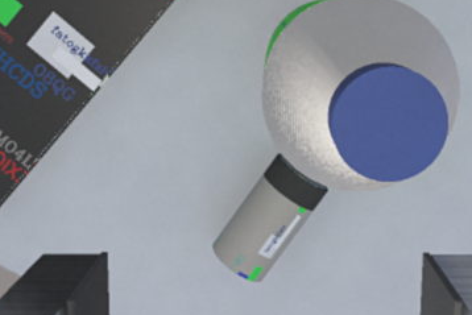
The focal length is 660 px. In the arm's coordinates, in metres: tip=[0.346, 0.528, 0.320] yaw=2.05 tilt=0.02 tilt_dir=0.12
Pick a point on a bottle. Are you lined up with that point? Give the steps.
Bottle: at (371, 102)
Spot straight below the gripper: (270, 119)
Error right in the picture ≈ 0.026 m
Error up in the picture ≈ 0.037 m
Picture right, in the arm's axes = (cos(yaw), sin(yaw)) = (cos(2.05), sin(2.05)) = (-0.461, 0.887)
Picture up, in the arm's axes = (-sin(yaw), cos(yaw)) = (-0.887, -0.461)
Move = error right × picture right + error up × picture up = 0.026 × (-0.461, 0.887) + 0.037 × (-0.887, -0.461) = (-0.045, 0.006) m
New position = tip + move = (0.346, 0.528) + (-0.045, 0.006) = (0.301, 0.534) m
Distance to move = √((-0.045)² + 0.006²) = 0.045 m
Lined up (within 0.02 m)? 0.045 ≥ 0.02, so no
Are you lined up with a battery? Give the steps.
Battery: at (268, 220)
Spot straight below the gripper: (270, 119)
Error right in the picture ≈ -0.001 m
Error up in the picture ≈ -0.047 m
Picture right, in the arm's axes = (cos(yaw), sin(yaw)) = (cos(2.05), sin(2.05)) = (-0.461, 0.887)
Picture up, in the arm's axes = (-sin(yaw), cos(yaw)) = (-0.887, -0.461)
Move = error right × picture right + error up × picture up = -0.001 × (-0.461, 0.887) + (-0.047) × (-0.887, -0.461) = (0.042, 0.021) m
New position = tip + move = (0.346, 0.528) + (0.042, 0.021) = (0.388, 0.549) m
Distance to move = √(0.042² + 0.021²) = 0.047 m
Lined up (within 0.02 m)? 0.047 ≥ 0.02, so no
